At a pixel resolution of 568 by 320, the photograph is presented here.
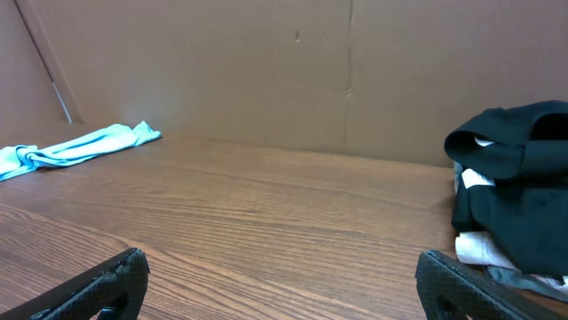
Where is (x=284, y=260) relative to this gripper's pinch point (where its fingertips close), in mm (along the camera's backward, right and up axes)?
(-260, 4, -90)

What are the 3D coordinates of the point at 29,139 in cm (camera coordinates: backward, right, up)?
(-79.5, -70.2, 5.4)

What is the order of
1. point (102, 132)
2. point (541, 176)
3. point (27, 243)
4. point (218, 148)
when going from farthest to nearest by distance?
1. point (102, 132)
2. point (218, 148)
3. point (27, 243)
4. point (541, 176)

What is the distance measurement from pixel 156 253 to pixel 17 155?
0.477 meters

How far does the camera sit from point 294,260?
35.3 cm

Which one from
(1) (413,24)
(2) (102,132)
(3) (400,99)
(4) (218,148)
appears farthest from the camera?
(2) (102,132)

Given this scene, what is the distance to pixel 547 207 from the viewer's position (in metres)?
0.280

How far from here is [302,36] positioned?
554 millimetres

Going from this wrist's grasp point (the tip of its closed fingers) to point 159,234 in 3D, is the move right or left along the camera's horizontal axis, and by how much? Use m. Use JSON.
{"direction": "left", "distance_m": 0.172}

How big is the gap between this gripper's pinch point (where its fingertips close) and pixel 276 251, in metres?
0.287

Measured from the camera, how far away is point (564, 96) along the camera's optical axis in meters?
0.468

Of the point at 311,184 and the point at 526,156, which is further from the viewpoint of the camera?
the point at 311,184

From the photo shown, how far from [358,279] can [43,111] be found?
41.87 inches

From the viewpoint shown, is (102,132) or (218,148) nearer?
(218,148)

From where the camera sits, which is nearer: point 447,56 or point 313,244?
point 313,244

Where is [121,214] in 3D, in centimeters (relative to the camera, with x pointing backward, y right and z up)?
(-45.1, -25.3, -8.8)

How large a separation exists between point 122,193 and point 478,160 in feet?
1.841

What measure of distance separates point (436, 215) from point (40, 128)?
1089 millimetres

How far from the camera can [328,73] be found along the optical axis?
0.572 meters

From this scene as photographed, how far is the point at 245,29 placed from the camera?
0.584 m

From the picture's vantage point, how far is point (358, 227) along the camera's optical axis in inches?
16.08

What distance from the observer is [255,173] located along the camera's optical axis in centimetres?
56.8

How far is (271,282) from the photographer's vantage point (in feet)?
1.062

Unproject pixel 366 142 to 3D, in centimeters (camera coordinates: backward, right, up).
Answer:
(-61.3, 18.2, 3.4)

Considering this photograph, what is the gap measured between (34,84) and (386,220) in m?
1.055

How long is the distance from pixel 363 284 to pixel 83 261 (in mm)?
343

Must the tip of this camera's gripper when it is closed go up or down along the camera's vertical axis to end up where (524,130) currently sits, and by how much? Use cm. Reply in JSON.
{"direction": "up", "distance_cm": 7.1}
